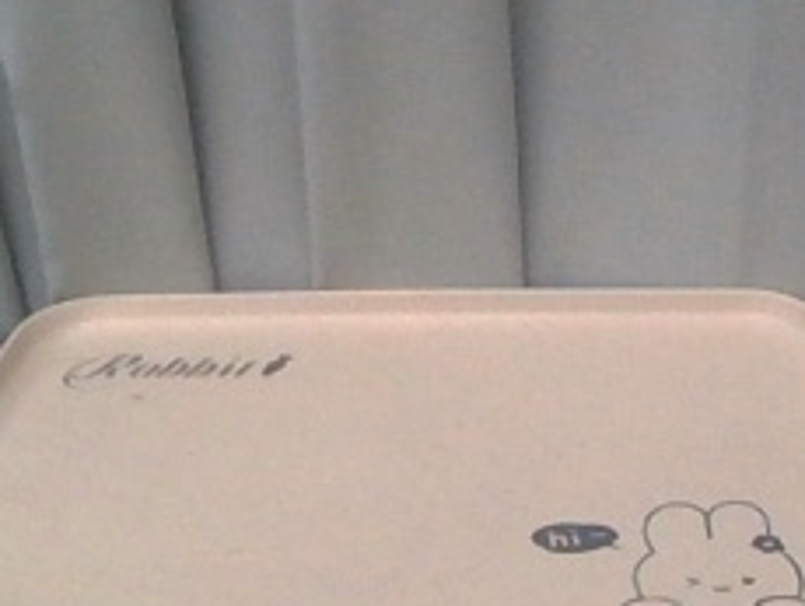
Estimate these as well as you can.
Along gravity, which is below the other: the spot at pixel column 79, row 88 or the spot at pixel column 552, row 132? spot at pixel column 552, row 132
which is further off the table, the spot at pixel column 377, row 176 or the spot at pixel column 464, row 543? spot at pixel column 377, row 176
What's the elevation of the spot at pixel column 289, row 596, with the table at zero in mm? 0
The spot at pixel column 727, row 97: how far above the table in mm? 118
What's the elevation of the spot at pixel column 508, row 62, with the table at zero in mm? 134
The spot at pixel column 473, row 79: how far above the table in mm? 128
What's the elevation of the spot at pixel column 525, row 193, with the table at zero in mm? 68
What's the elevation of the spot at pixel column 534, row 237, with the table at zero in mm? 45
